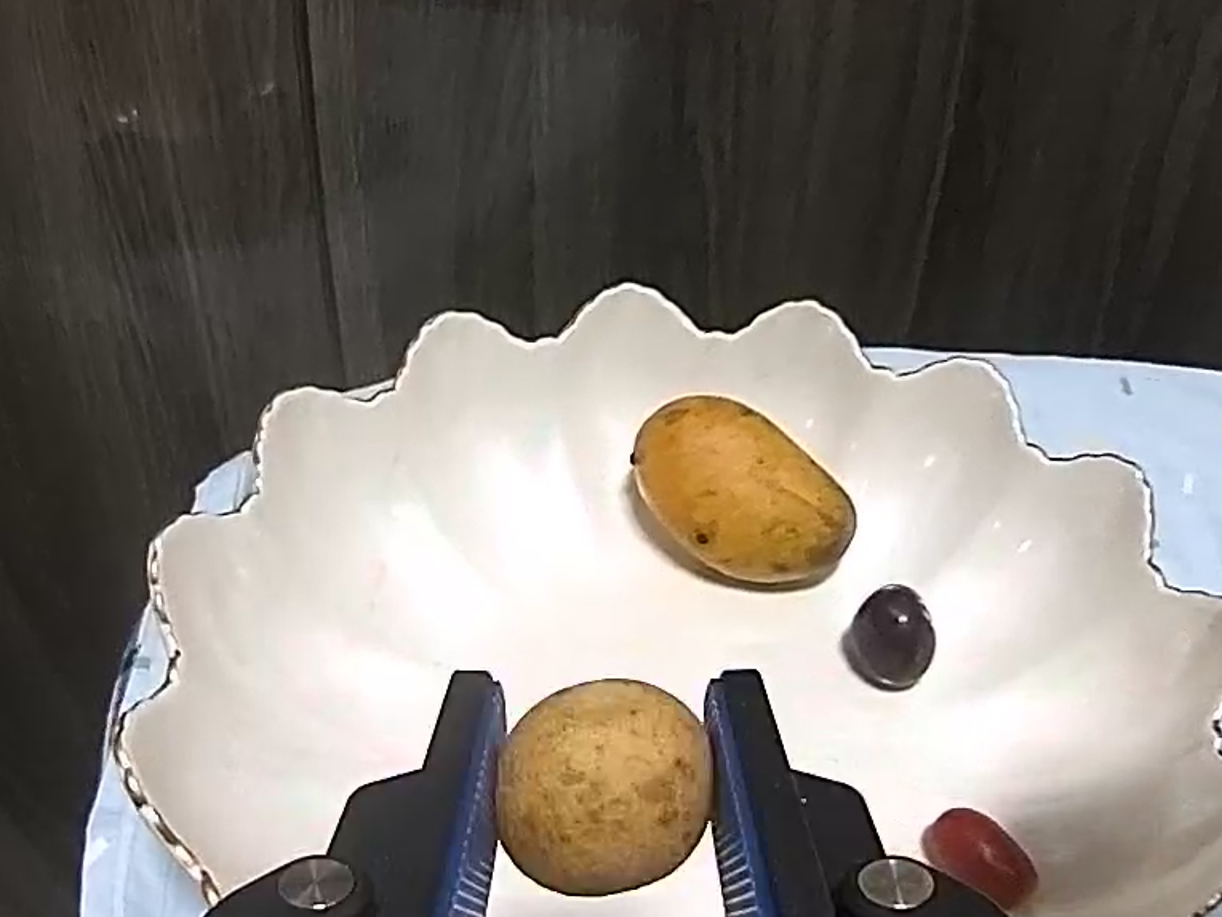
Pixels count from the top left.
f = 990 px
- What width must the gripper clear to close on the mango?
(A) 53 millimeters (B) 37 millimeters
- (A) 53 millimeters
- Estimate how far from the lens the scalloped white bowl is.
(A) 269 millimeters (B) 568 millimeters
- (A) 269 millimeters
- Let me know the depth of the dark grape.
(A) 146 millimeters (B) 276 millimeters
- (B) 276 millimeters
- Longest side of the mango — how long?
(A) 77 millimeters (B) 43 millimeters (C) 13 millimeters (D) 24 millimeters
- (A) 77 millimeters
- Camera-to-mango range?
(A) 54 millimeters (B) 168 millimeters (C) 95 millimeters (D) 298 millimeters
- (D) 298 millimeters
